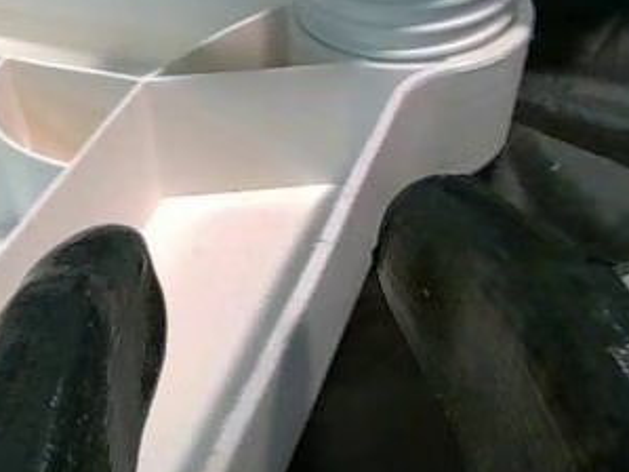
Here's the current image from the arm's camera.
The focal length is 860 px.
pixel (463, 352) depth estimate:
8.4 centimetres
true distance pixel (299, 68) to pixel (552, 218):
7.0 centimetres
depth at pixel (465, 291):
8.3 centimetres
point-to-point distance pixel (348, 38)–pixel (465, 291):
10.5 centimetres
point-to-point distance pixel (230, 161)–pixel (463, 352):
10.7 centimetres
